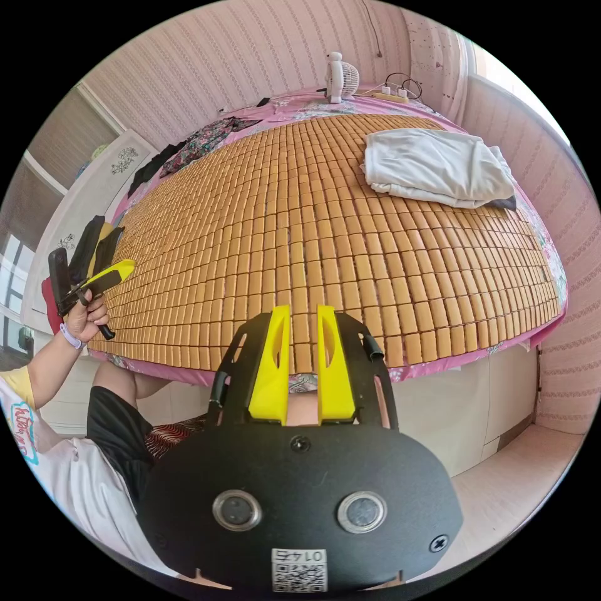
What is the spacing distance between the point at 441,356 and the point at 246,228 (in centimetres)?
40.4

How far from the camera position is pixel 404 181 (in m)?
0.238

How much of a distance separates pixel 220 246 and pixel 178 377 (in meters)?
0.296

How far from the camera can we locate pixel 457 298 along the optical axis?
8.00 inches

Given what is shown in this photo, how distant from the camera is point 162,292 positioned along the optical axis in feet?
1.148

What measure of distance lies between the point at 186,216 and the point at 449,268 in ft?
2.119

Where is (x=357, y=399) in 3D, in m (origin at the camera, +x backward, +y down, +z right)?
(-0.061, 0.036, 0.023)

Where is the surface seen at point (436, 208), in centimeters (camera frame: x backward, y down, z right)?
(-24.7, -19.0, 26.5)

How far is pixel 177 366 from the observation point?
0.286m

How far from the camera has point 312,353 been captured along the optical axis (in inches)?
9.55

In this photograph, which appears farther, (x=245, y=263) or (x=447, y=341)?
(x=245, y=263)

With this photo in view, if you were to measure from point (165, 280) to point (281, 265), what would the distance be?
1.019 feet

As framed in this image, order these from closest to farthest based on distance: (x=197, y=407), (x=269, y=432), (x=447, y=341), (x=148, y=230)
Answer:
(x=269, y=432), (x=447, y=341), (x=148, y=230), (x=197, y=407)

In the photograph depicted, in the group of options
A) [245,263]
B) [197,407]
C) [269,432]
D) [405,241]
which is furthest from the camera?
[197,407]

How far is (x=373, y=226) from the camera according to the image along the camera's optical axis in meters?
0.267

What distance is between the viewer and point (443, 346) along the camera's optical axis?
19.6 cm

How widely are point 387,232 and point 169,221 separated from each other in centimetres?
62.1

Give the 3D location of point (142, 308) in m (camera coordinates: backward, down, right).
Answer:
(-0.358, 0.006, -0.415)

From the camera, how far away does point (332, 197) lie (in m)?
0.300

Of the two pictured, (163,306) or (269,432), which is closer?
(269,432)

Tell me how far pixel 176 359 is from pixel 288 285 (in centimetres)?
26.3

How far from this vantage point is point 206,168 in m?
0.504

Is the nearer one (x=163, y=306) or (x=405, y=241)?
(x=405, y=241)
